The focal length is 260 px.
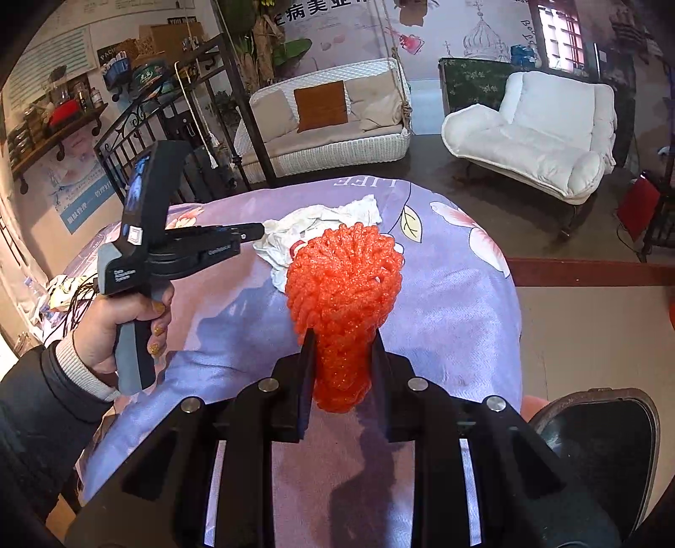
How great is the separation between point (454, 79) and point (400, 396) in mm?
2114

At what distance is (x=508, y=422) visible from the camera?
0.180ft

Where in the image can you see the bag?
(325, 219)

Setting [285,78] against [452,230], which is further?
[285,78]

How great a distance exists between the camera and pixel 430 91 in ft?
5.875

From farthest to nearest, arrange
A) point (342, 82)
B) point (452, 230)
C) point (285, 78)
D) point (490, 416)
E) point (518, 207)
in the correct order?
point (285, 78), point (342, 82), point (518, 207), point (452, 230), point (490, 416)

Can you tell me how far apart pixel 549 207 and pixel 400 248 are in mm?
1221

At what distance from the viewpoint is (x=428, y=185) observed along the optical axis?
130.6 centimetres

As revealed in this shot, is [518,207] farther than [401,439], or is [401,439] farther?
[518,207]

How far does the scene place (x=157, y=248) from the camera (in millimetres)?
142

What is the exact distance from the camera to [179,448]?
0.150ft

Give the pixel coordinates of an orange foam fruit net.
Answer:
(344, 278)

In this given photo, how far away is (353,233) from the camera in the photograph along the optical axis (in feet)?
0.502

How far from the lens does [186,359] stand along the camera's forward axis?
0.788 feet

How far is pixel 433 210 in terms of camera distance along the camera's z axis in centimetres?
29.9

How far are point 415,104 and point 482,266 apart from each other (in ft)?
7.620

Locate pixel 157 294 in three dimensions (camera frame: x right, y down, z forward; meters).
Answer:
(-0.136, 0.015, 0.156)

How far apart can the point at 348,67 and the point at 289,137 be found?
640 millimetres

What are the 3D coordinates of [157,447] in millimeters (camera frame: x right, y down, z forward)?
(-50, 48, 45)

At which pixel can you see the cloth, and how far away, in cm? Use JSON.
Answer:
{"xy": [456, 295], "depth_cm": 21.7}

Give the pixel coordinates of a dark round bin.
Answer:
[603,443]
